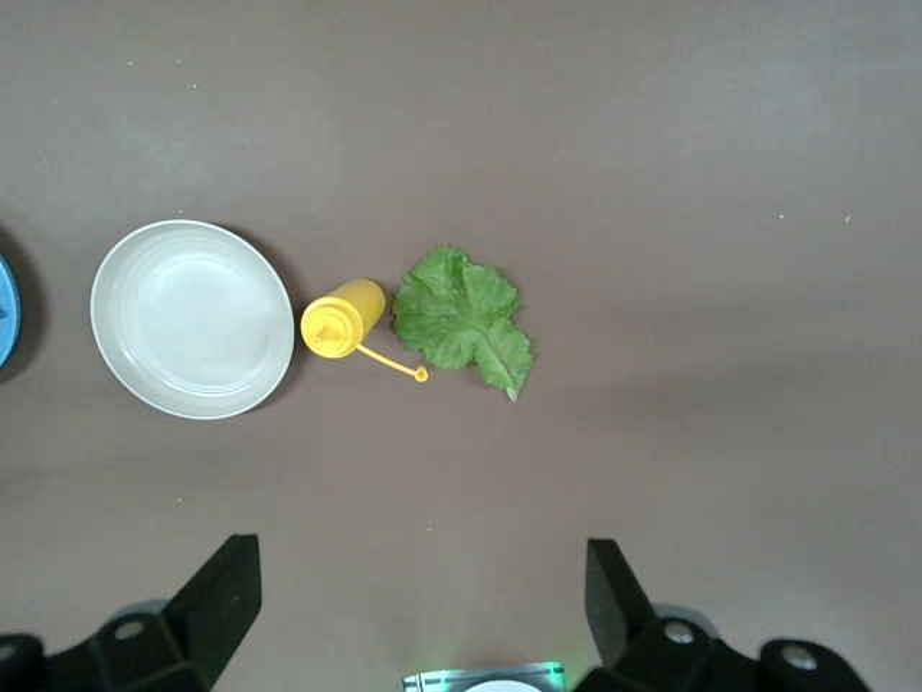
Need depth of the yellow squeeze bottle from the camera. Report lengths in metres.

0.411

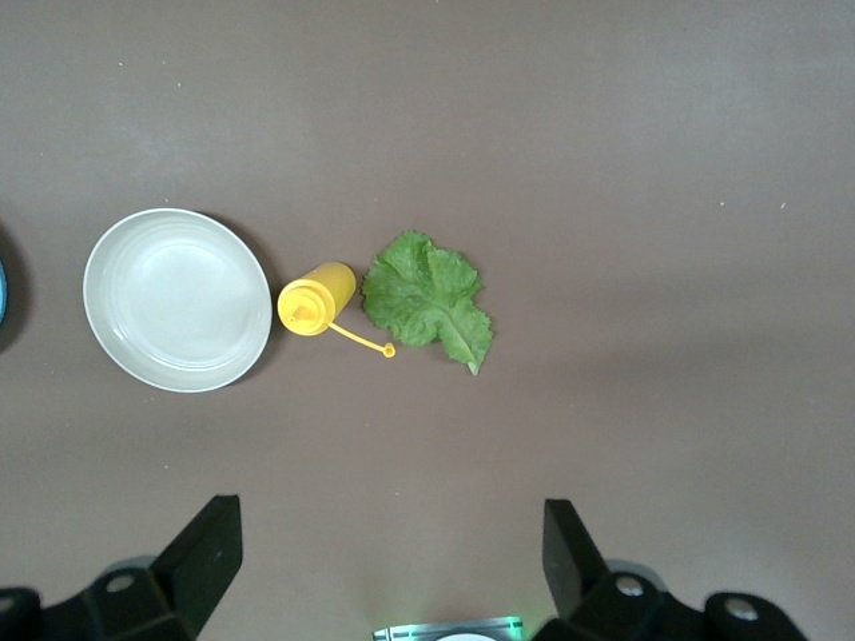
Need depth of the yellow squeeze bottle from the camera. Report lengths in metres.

0.411

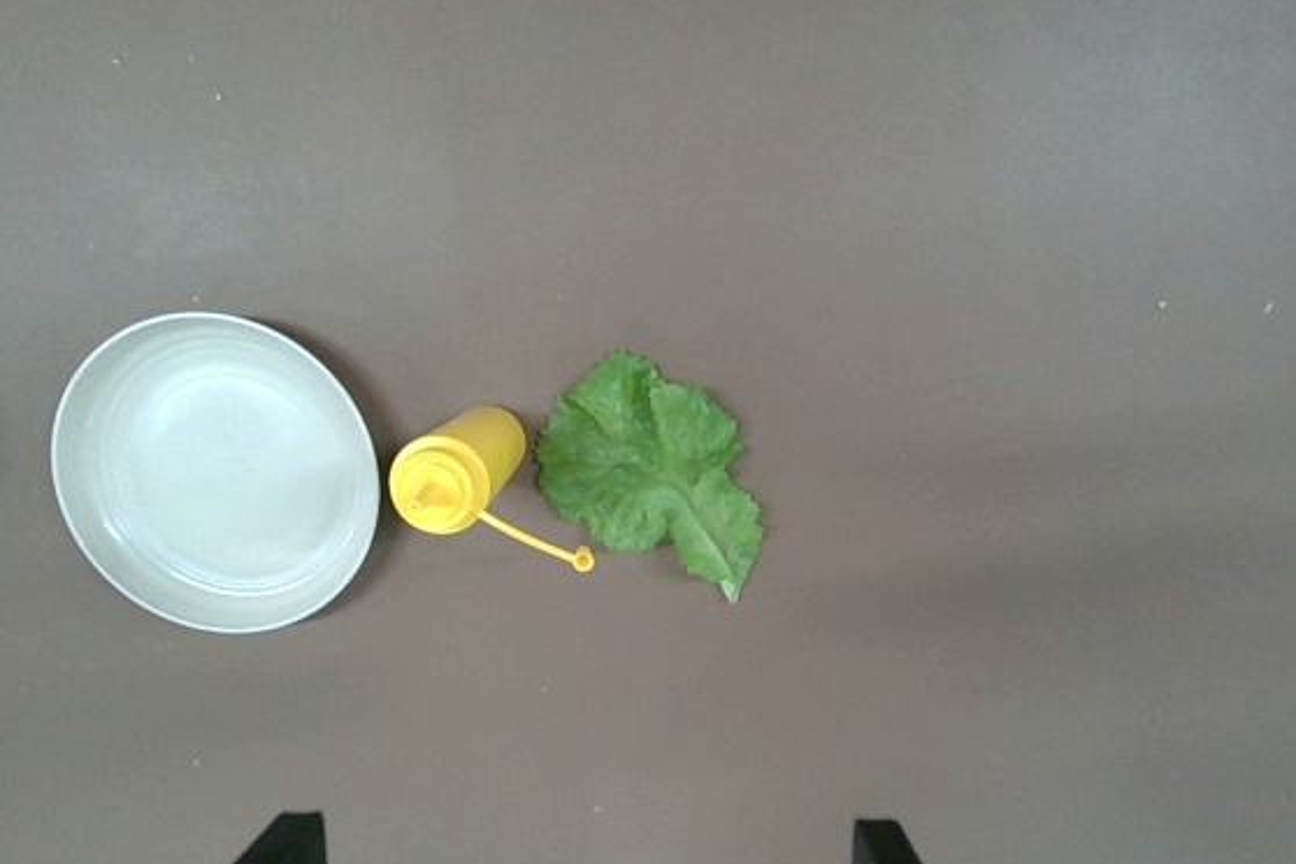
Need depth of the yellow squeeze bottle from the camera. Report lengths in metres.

0.410

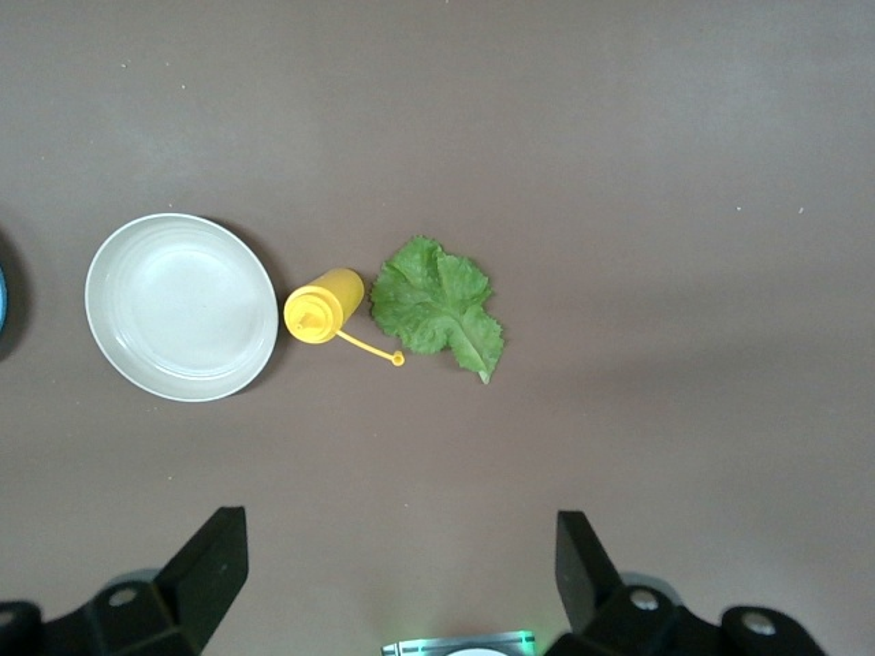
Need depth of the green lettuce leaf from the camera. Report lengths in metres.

0.546

